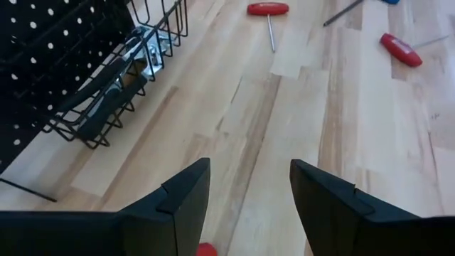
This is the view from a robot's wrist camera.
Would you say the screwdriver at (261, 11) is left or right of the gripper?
Right
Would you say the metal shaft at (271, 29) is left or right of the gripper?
Right
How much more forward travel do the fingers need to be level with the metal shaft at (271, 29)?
13.9 in
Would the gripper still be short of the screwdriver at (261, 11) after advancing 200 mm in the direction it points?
Yes
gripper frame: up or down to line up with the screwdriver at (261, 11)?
Up
